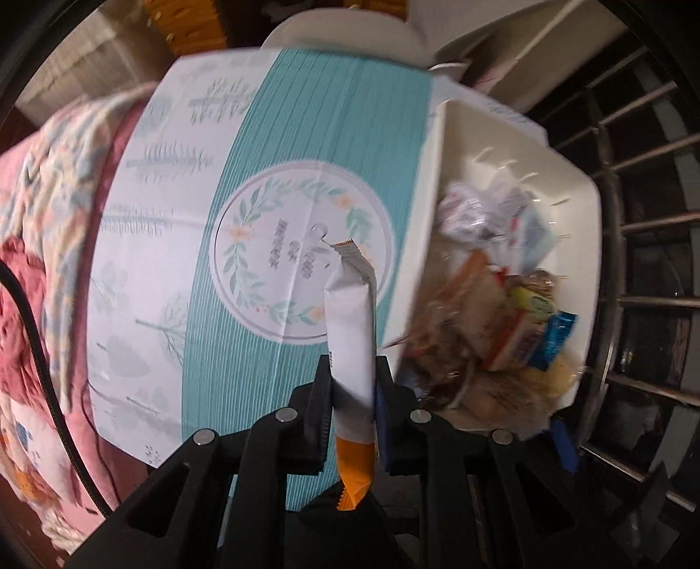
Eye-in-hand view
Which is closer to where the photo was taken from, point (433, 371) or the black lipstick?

not visible

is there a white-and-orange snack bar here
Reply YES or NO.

YES

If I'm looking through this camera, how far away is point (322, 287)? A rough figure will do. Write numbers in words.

two hundred eighty-one millimetres

